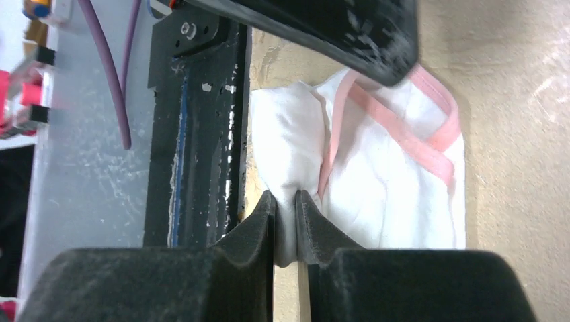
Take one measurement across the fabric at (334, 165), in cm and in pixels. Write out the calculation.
True size: about 9.0 cm
Edge pixels: (259, 173), (463, 153)
Apparent size = sqrt((463 - 259)^2 + (173 - 153)^2) = 205 px
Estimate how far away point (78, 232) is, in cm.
37.9
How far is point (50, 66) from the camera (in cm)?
54.9
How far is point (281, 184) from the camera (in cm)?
13.4
